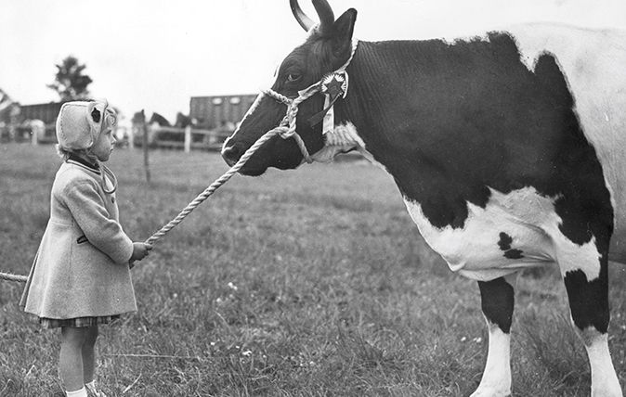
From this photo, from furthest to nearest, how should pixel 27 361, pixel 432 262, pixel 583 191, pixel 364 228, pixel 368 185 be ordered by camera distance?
pixel 368 185 > pixel 364 228 > pixel 432 262 > pixel 27 361 > pixel 583 191

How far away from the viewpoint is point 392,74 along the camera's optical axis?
119 inches

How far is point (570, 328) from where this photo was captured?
3908mm

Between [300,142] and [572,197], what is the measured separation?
4.01 ft

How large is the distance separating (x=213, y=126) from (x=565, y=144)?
60.1 feet

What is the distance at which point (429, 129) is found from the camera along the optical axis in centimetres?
293

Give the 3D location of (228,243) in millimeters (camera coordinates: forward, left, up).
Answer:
(6531, 849, -450)

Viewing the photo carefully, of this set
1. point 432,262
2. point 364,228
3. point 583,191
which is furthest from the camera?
point 364,228

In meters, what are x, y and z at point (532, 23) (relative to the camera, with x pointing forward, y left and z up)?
(2.97, -1.00, 0.79)

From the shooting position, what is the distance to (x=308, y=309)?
4582 millimetres

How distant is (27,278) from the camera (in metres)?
3.07

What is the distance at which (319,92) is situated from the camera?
3016 millimetres

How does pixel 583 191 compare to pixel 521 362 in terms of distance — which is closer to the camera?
pixel 583 191

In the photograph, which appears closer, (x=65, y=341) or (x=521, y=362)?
(x=65, y=341)

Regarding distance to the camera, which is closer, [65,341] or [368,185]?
[65,341]

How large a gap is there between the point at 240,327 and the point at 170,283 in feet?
2.72

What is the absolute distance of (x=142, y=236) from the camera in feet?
21.9

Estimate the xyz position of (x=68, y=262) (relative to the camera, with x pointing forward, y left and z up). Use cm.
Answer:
(282, 106, -28)

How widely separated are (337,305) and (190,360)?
1498mm

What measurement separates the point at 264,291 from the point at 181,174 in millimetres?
10282

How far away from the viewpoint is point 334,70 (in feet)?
9.93

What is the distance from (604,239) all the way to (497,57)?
0.91 metres

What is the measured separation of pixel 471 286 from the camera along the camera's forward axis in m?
5.67
